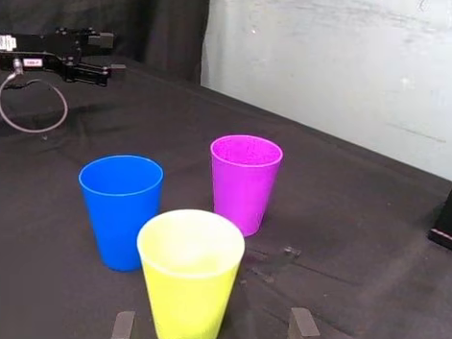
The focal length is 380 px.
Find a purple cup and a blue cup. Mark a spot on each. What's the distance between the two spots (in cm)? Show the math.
Purple cup: at (241, 200), depth ≈ 33.2 cm
Blue cup: at (120, 185), depth ≈ 32.7 cm
Gap in the image plane ≈ 10.6 cm
Depth gap = 33.2 - 32.7 = 0.5 cm
Total distance = √(gap in the image plane² + depth gap²) = √(10.6² + 0.5²) = 10.6 cm
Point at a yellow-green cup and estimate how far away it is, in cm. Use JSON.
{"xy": [190, 248], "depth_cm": 25.4}
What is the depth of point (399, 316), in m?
0.288
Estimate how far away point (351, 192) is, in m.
0.440
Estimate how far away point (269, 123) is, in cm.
61.2
